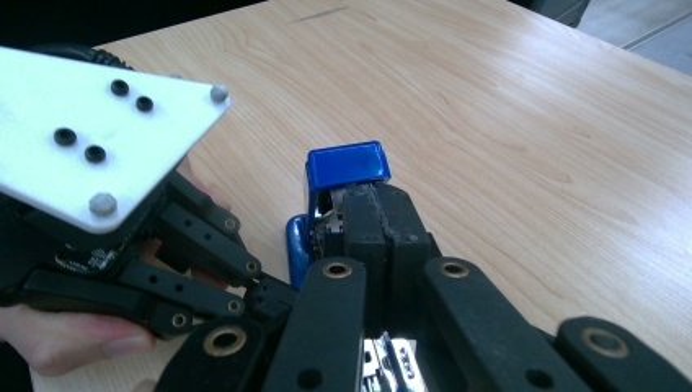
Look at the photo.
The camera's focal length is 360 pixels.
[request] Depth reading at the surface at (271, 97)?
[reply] Approx. 0.333 metres.
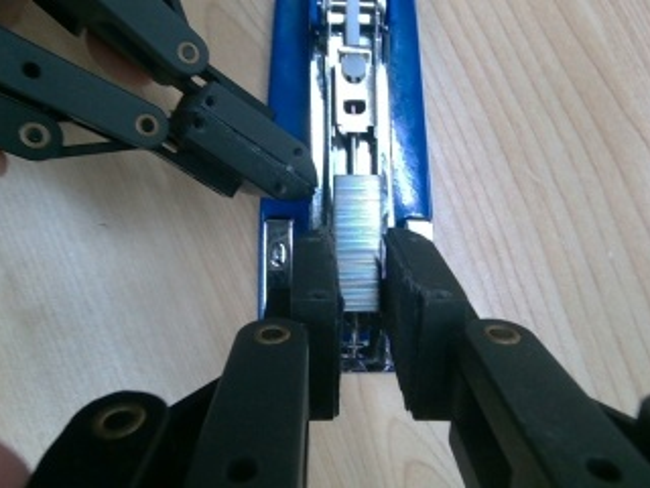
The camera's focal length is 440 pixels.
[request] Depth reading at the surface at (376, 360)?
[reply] Approx. 0.112 metres.
